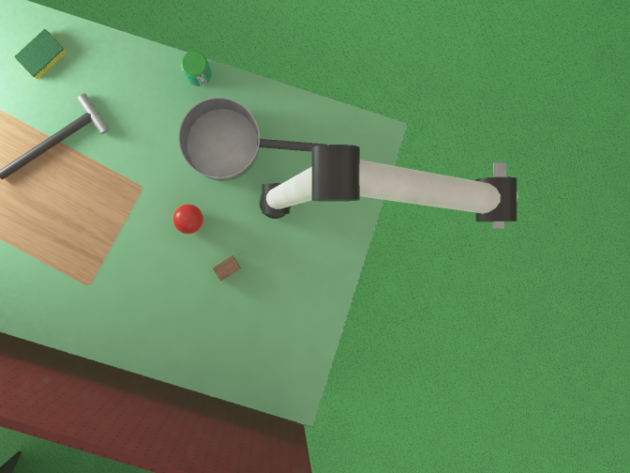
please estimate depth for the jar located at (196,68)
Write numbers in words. One hundred forty-seven centimetres
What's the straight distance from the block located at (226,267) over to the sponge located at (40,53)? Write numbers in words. Seventy-three centimetres
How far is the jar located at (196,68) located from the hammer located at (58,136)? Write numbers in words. Forty centimetres
